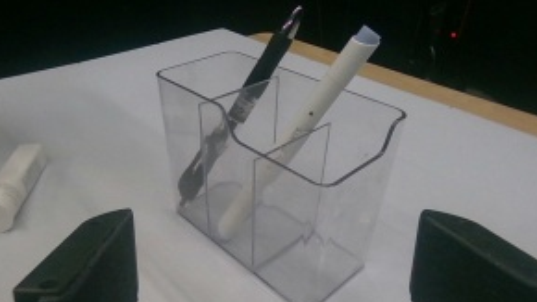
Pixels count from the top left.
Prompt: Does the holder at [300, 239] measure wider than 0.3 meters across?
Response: no

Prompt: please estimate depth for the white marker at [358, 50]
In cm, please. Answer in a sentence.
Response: From where the picture was taken, the white marker at [358, 50] is about 19.2 centimeters away.

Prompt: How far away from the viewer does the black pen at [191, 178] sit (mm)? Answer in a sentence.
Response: The black pen at [191, 178] appears at a camera distance of 250 millimeters.

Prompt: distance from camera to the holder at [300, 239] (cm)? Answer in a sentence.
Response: The holder at [300, 239] sits 19.4 centimeters from the camera.

